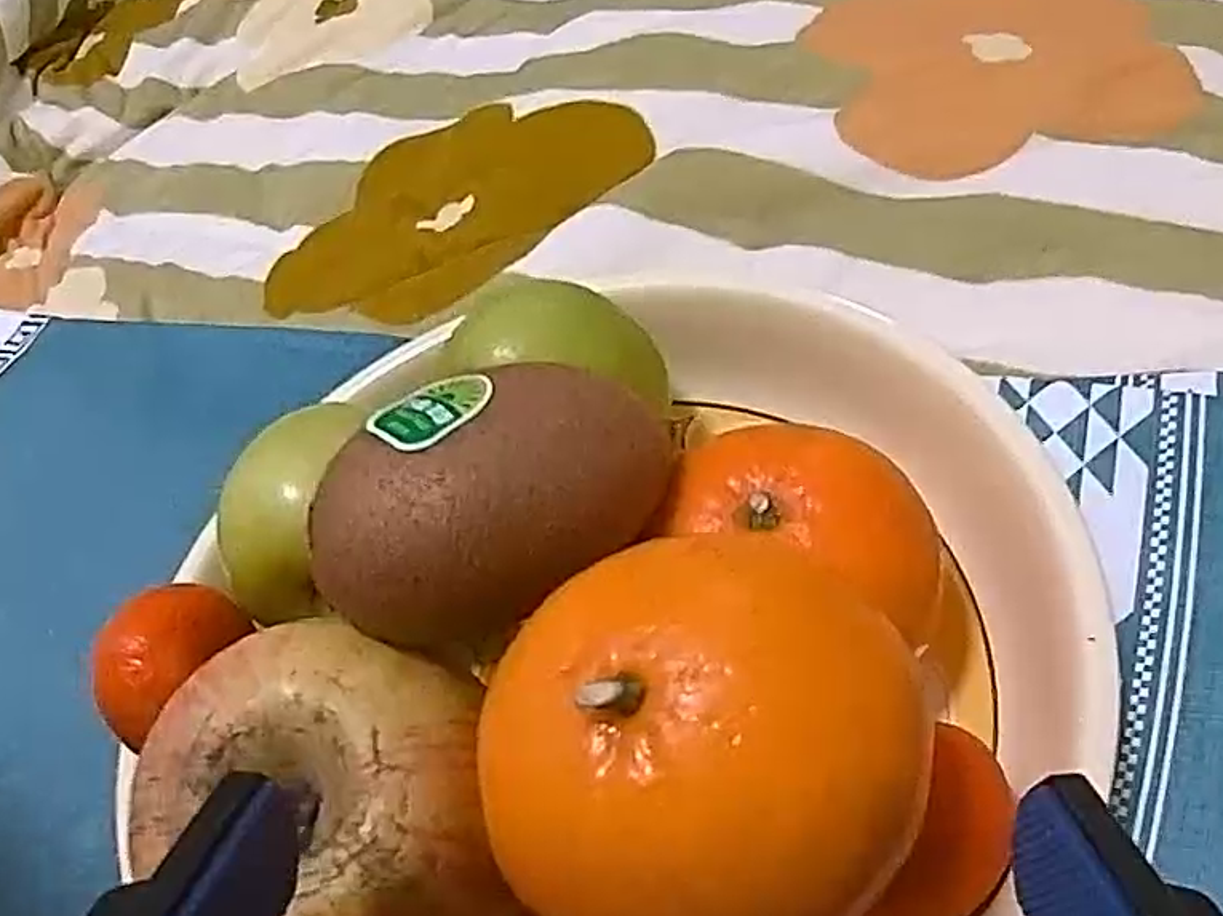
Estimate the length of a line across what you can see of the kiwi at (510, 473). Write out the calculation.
Actual size ≈ 6.1 cm
Endpoints: (327, 600), (630, 390)
Size in the image = √((630 - 327)² + (600 - 390)²) = 369 px
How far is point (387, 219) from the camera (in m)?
0.687
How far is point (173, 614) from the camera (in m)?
0.181
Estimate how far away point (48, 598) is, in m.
0.279
